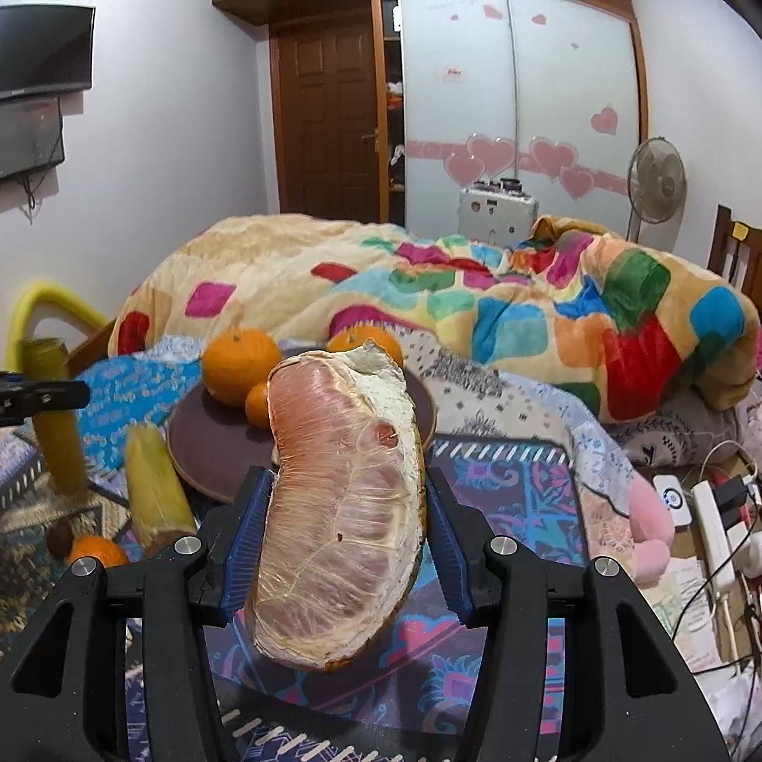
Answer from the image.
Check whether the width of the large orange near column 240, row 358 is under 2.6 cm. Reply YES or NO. NO
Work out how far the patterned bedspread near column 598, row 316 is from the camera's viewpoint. Estimated at 46.5 cm.
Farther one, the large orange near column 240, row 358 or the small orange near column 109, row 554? My answer is the large orange.
